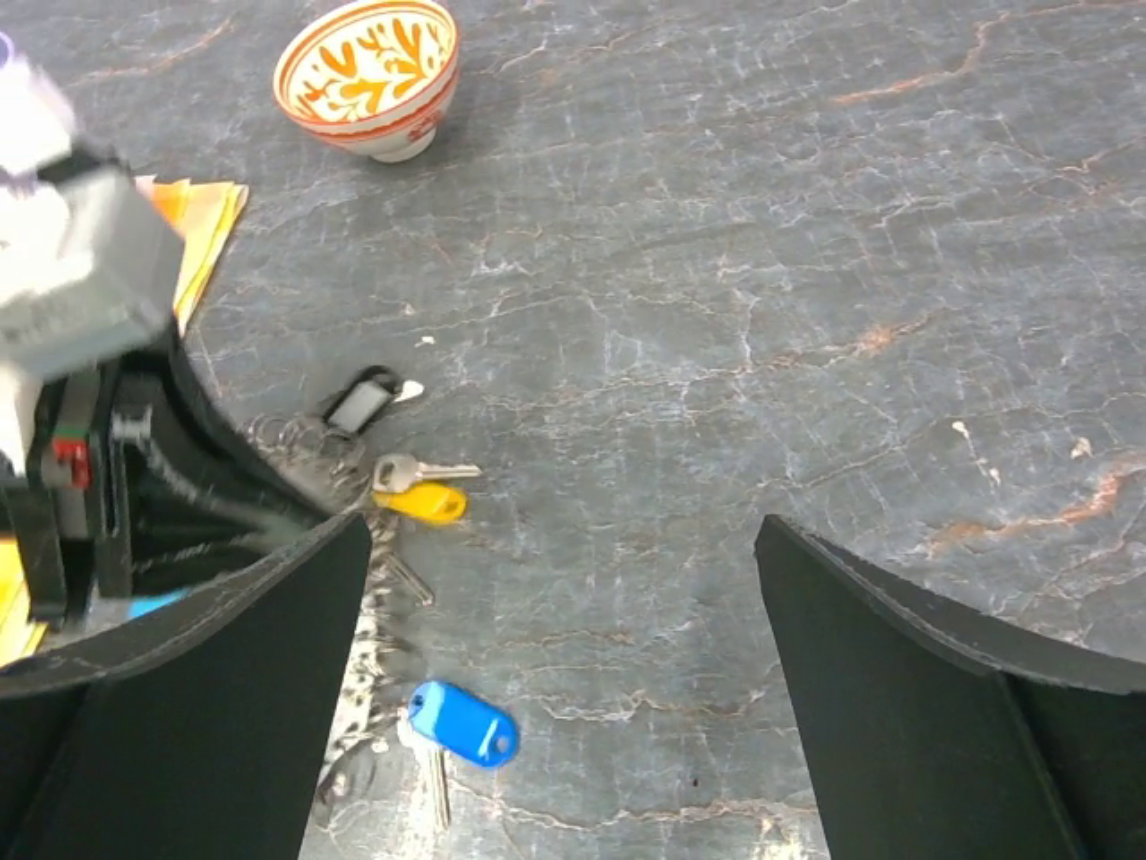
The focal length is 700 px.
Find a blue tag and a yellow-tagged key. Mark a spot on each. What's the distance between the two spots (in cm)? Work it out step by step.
Blue tag: at (448, 715), depth ≈ 28.6 cm
Yellow-tagged key: at (432, 502), depth ≈ 33.0 cm
Offset in the image plane ≈ 8.4 cm
Depth offset = 33.0 - 28.6 = 4.4 cm
Straight-line distance = √(offset in the image plane² + depth offset²) = √(8.4² + 4.4²) = 9.5 cm
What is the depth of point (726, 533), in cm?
30.7
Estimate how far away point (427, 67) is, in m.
0.450
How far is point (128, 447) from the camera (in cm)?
20.5
